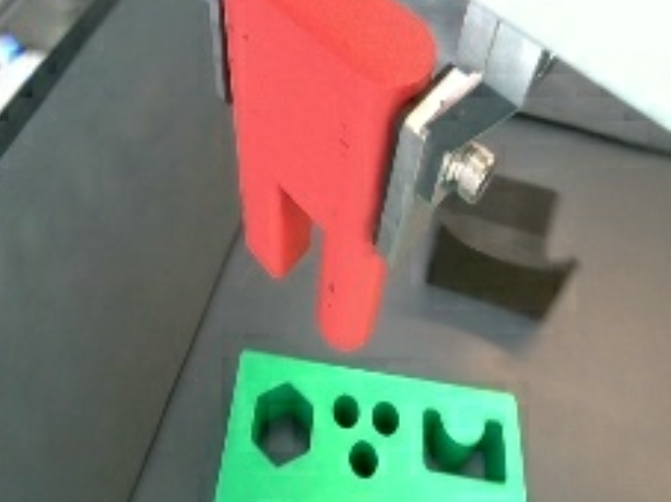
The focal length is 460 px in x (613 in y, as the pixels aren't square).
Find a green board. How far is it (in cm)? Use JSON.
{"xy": [320, 462], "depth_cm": 35.8}
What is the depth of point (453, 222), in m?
0.51
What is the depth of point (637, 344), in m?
0.44
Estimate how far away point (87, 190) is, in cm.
40.9
